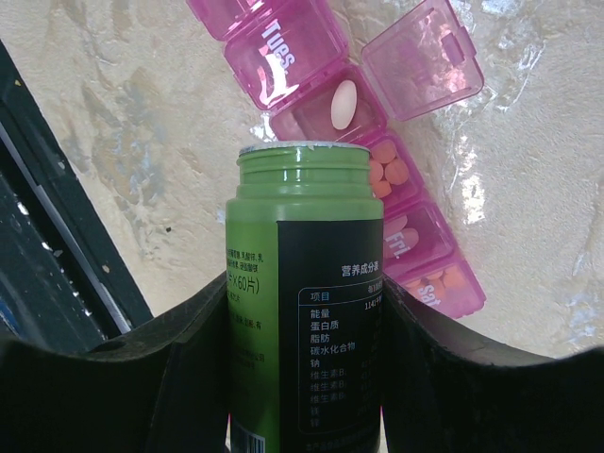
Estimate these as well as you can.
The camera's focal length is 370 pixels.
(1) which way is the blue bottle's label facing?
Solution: The bottle is green, not blue, and its label panel with Chinese text faces the camera.
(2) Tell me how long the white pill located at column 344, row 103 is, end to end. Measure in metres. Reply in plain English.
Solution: Probably 0.019 metres.
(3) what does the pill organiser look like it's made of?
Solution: It looks like translucent plastic.
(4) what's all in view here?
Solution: A green bottle with a black label panel, a pink pill organiser with pills in it, black gripper fingers, and a dark object on the left, all over a mottled pale surface.
